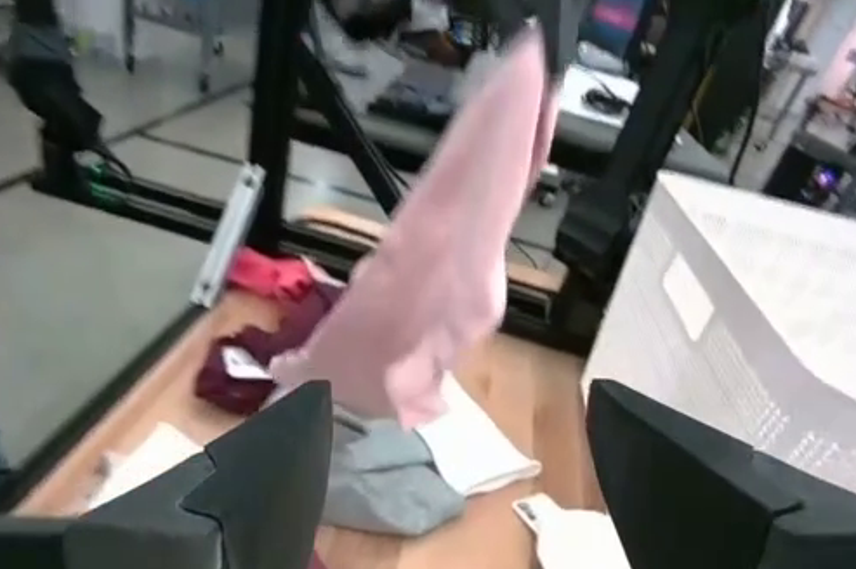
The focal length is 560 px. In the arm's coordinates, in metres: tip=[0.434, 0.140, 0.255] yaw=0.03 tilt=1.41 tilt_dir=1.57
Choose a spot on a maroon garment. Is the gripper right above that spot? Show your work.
Maroon garment: pixel (237, 394)
Spot straight below the gripper: below the image
Gap right in the image ≈ -0.096 m
Gap up in the image ≈ 0.254 m
Image right, in the arm's axes = (cos(yaw), sin(yaw)) = (cos(0.03), sin(0.03)) = (1.000, 0.030)
Image up, in the arm's axes = (-sin(yaw), cos(yaw)) = (-0.030, 1.000)
Move = gap right × image right + gap up × image up = -0.096 × (1.000, 0.030) + 0.254 × (-0.030, 1.000) = (-0.104, 0.251) m
Goal = tip + move = (0.434, 0.140) + (-0.104, 0.251) = (0.330, 0.391) m
Distance to move = √((-0.104)² + 0.251²) = 0.272 m
Lined up (within 0.02 m)? 0.272 ≥ 0.02, so no
